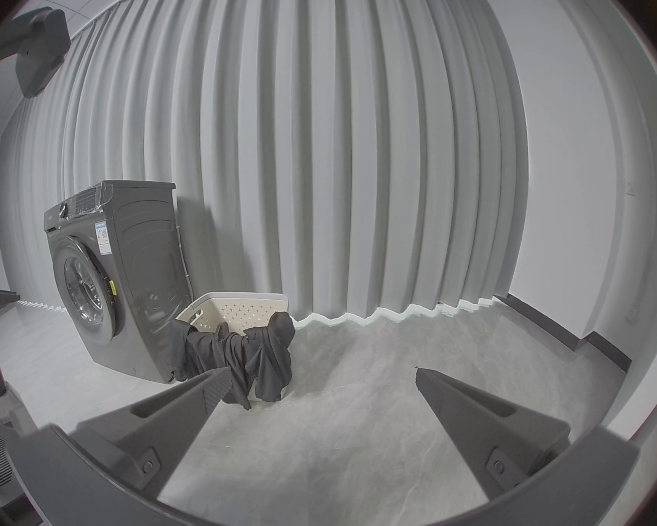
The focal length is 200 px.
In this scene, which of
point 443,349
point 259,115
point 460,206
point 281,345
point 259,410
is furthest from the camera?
point 460,206

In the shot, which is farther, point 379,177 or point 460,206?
point 460,206

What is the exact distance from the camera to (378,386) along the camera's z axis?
0.722 meters

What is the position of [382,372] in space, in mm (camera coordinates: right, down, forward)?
(242, 485, 796)

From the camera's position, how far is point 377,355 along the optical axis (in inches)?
35.77

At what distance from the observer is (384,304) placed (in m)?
1.259

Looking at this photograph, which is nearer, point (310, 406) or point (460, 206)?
point (310, 406)

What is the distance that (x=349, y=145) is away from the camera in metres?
0.953

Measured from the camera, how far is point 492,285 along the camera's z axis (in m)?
1.287

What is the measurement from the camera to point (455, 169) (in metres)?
1.007

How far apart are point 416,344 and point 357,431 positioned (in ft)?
1.911

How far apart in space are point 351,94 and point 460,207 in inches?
35.46

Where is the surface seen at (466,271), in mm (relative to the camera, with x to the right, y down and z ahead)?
(931, 47, 1185)

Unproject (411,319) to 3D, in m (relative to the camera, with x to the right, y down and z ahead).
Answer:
(0.539, 0.358, 1.206)

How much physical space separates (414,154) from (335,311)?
3.272 ft

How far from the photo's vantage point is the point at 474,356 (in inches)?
32.70

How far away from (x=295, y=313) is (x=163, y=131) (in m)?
1.335

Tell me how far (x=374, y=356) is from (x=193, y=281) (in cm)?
106.2

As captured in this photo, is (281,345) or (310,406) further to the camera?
(310,406)

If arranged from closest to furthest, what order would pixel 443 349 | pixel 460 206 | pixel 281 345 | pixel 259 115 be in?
pixel 281 345
pixel 259 115
pixel 443 349
pixel 460 206

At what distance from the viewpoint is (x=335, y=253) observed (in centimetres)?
106.6

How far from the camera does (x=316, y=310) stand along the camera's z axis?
1.212 m

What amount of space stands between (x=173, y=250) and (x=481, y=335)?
1745 mm
